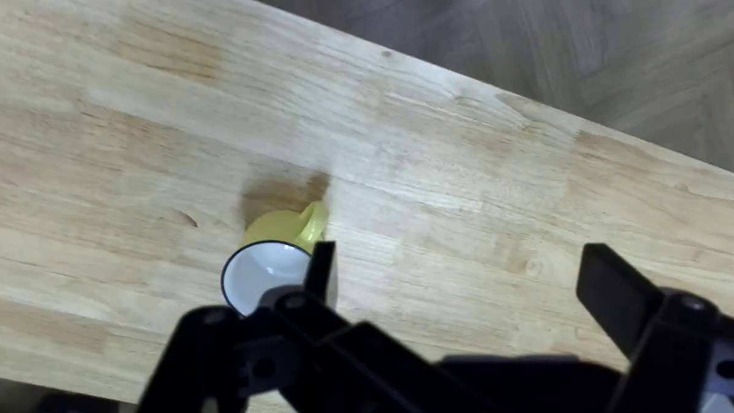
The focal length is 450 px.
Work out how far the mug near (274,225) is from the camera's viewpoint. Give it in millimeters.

Roughly 443 mm from the viewpoint.

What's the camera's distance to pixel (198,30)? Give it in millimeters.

Approximately 418 mm.

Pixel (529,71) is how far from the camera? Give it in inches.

45.4 in from the camera.

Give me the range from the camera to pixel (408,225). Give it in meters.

It's about 0.505 m away.

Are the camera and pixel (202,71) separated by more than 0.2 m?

yep

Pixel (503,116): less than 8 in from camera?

nope

